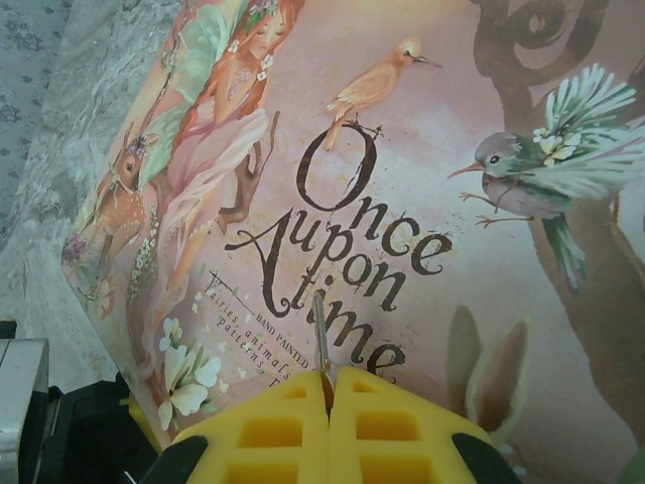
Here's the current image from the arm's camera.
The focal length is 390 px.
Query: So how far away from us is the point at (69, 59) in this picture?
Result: ~52.7 cm
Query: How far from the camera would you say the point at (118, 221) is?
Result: ~18.1 cm
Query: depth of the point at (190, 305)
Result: ~13.7 cm
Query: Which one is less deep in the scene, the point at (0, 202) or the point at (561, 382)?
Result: the point at (561, 382)
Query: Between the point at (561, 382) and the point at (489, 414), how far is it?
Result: ~1.5 cm
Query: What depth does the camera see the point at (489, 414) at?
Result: ~7.8 cm
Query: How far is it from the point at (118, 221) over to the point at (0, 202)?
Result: ~54.8 cm
